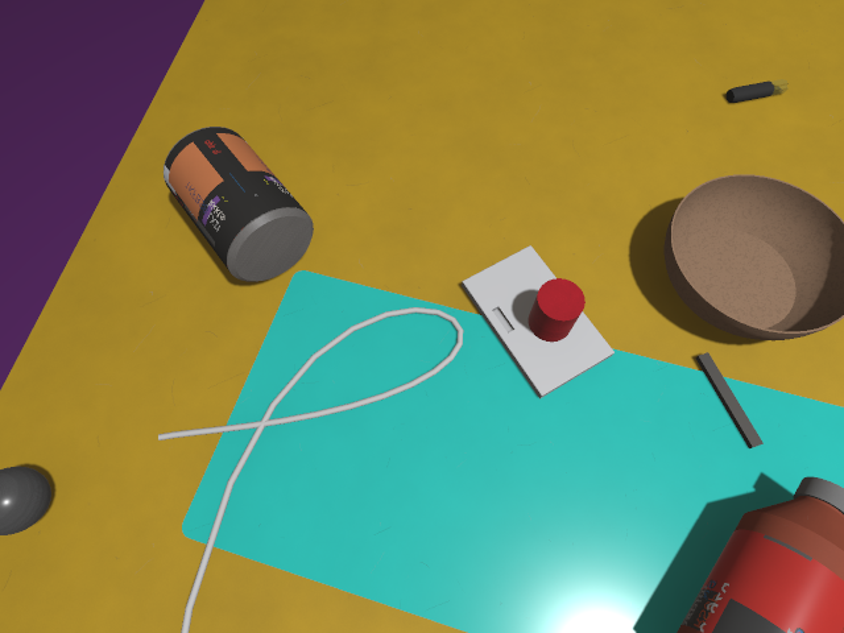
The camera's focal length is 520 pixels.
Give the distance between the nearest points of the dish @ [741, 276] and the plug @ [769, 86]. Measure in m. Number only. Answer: 0.13
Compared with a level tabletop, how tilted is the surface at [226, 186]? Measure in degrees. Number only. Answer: 5
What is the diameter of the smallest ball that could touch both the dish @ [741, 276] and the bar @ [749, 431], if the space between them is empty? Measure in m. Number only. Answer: 0.02
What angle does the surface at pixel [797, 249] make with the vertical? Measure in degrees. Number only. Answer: 38
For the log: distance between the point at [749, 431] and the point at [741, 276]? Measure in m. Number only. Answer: 0.13
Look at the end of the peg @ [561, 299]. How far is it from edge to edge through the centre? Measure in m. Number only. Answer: 0.03
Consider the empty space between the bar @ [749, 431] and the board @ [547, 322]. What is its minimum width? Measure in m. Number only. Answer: 0.06
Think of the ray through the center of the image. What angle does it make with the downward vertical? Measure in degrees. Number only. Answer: 25
